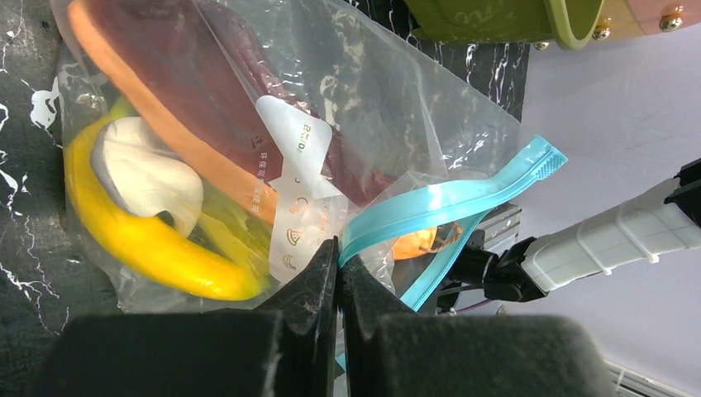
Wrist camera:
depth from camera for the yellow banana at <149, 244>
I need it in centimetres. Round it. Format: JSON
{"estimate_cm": 20}
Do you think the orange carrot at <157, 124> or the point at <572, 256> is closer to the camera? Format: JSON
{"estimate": "orange carrot at <157, 124>"}
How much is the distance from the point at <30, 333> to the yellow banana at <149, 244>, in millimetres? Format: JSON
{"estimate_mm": 94}
